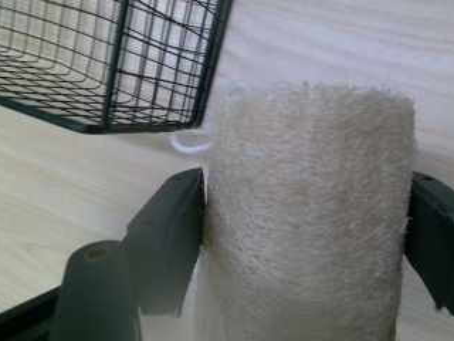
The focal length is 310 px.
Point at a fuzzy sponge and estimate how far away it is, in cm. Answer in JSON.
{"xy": [308, 213], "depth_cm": 7.0}
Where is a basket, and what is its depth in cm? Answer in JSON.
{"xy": [98, 64], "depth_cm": 19.6}
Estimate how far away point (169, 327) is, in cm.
21.1
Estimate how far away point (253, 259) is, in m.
0.074
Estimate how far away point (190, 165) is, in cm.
18.9
